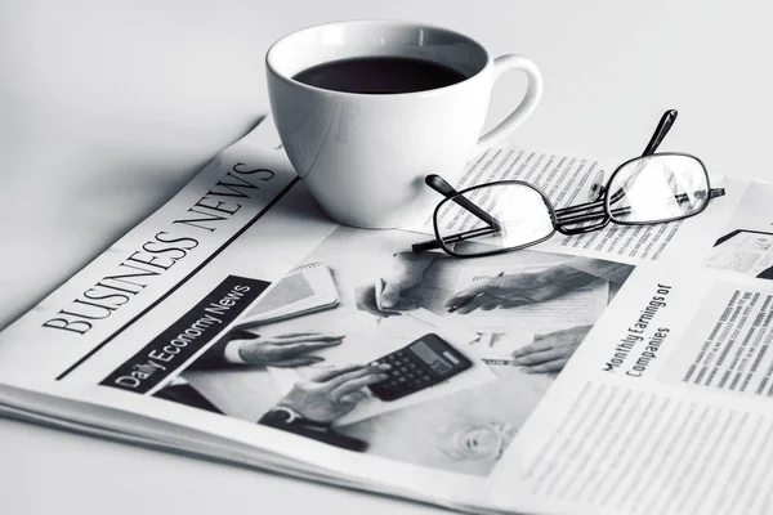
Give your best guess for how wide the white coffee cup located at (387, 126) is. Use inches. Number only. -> 3.4
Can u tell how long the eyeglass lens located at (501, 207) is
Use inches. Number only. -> 1.9
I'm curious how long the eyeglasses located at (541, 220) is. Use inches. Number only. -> 5.2
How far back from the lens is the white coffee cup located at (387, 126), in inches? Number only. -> 28.7
